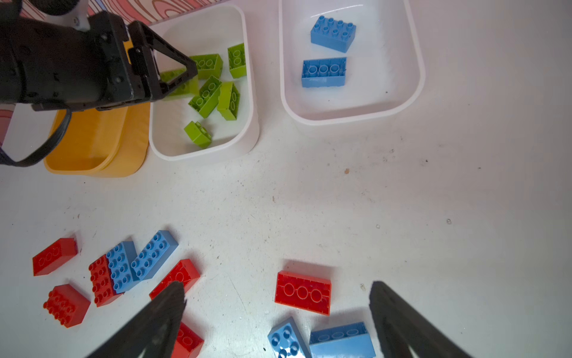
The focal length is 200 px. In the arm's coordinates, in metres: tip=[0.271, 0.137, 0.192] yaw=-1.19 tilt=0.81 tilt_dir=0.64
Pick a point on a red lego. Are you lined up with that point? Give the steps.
Red lego: at (312, 290)
Going straight down, the gripper lands at: (309, 262)
Error right in the picture ≈ 0.004 m
Error up in the picture ≈ -0.027 m
Picture right, in the arm's axes = (cos(yaw), sin(yaw)) = (cos(-1.19), sin(-1.19)) = (0.372, -0.928)
Picture up, in the arm's axes = (-sin(yaw), cos(yaw)) = (0.928, 0.372)
Move = error right * picture right + error up * picture up = 0.004 * (0.372, -0.928) + (-0.027) * (0.928, 0.372) = (-0.024, -0.014) m
Target = tip + move = (0.271, 0.137) + (-0.024, -0.014) = (0.247, 0.123) m
Distance to move = sqrt((-0.024)^2 + (-0.014)^2) = 0.028 m
Lined up (within 0.02 m)? 0.028 >= 0.02, so no
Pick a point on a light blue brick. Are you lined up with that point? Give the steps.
Light blue brick: at (346, 341)
Going straight down, the gripper lands at: (309, 262)
Error right in the picture ≈ 0.037 m
Error up in the picture ≈ -0.069 m
Picture right, in the arm's axes = (cos(yaw), sin(yaw)) = (cos(-1.19), sin(-1.19)) = (0.372, -0.928)
Picture up, in the arm's axes = (-sin(yaw), cos(yaw)) = (0.928, 0.372)
Move = error right * picture right + error up * picture up = 0.037 * (0.372, -0.928) + (-0.069) * (0.928, 0.372) = (-0.050, -0.060) m
Target = tip + move = (0.271, 0.137) + (-0.050, -0.060) = (0.221, 0.077) m
Distance to move = sqrt((-0.050)^2 + (-0.060)^2) = 0.078 m
Lined up (within 0.02 m)? 0.078 >= 0.02, so no
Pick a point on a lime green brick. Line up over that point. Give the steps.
Lime green brick: at (229, 100)
Going straight down, the gripper lands at: (309, 262)
Error right in the picture ≈ -0.107 m
Error up in the picture ≈ 0.224 m
Picture right, in the arm's axes = (cos(yaw), sin(yaw)) = (cos(-1.19), sin(-1.19)) = (0.372, -0.928)
Picture up, in the arm's axes = (-sin(yaw), cos(yaw)) = (0.928, 0.372)
Move = error right * picture right + error up * picture up = -0.107 * (0.372, -0.928) + 0.224 * (0.928, 0.372) = (0.168, 0.183) m
Target = tip + move = (0.271, 0.137) + (0.168, 0.183) = (0.439, 0.320) m
Distance to move = sqrt(0.168^2 + 0.183^2) = 0.248 m
Lined up before moving (within 0.02 m)? 0.248 >= 0.02, so no
